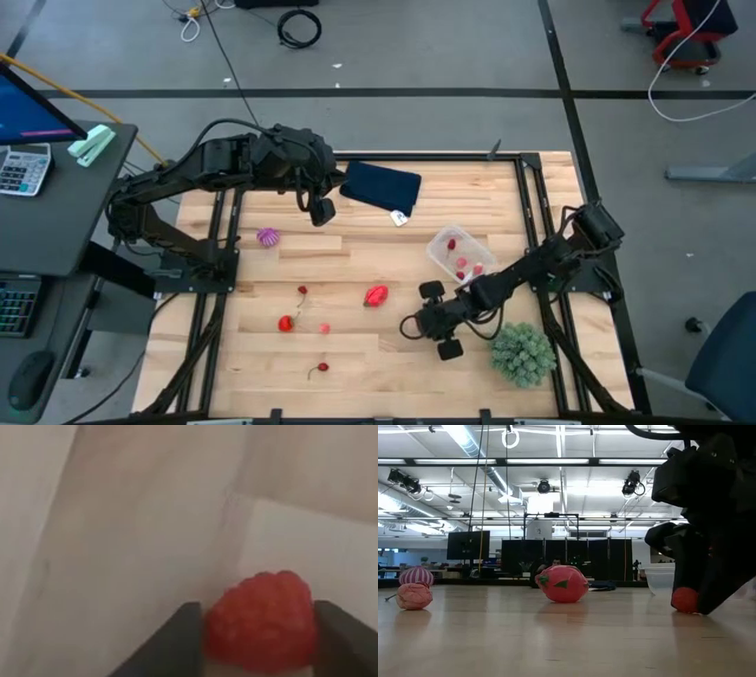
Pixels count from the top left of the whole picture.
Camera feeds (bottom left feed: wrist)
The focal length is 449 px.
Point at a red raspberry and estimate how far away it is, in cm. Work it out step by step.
Position in the image: (261, 610)
Edge pixels: (261, 572), (261, 673)
Size in pixels = 673 - 572 = 101 px
Physical size ≈ 2.2 cm
Depth = focal length × physical size / size in pixels = 449 × 2.2 / 101 = 9.8 cm
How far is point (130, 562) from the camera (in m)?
0.112
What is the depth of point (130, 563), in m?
0.112
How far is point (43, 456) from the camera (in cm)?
11.8
